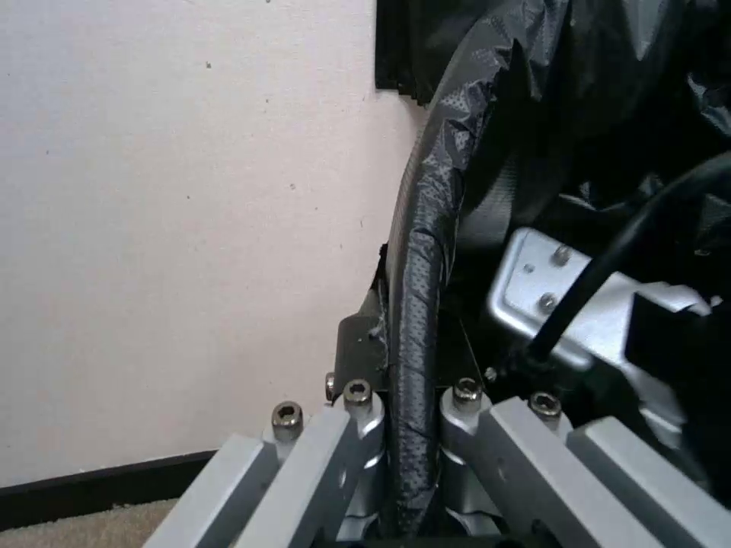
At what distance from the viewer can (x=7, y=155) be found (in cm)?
35.3

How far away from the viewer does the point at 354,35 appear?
0.367 m

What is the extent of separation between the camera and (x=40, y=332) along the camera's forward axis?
420 mm

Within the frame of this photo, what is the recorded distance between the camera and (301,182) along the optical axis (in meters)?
0.411

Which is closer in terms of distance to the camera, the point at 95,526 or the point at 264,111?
the point at 264,111

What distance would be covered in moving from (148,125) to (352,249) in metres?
0.235

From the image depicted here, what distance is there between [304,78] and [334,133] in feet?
0.171

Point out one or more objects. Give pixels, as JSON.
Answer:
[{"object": "trash bag", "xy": [427, 252]}]

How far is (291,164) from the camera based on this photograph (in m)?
0.403

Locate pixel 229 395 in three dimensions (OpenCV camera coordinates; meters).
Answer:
(-0.184, 0.118, 0.495)

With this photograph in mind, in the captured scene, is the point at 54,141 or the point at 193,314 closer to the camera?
the point at 54,141

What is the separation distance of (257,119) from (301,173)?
0.061 m

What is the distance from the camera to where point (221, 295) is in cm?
44.4

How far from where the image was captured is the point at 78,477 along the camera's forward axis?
1.615 ft

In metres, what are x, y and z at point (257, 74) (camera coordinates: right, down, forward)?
(-0.108, -0.153, 0.365)

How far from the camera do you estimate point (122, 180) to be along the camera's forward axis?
37.9 cm

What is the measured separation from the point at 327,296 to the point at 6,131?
1.115ft

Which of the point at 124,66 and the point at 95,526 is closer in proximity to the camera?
the point at 124,66
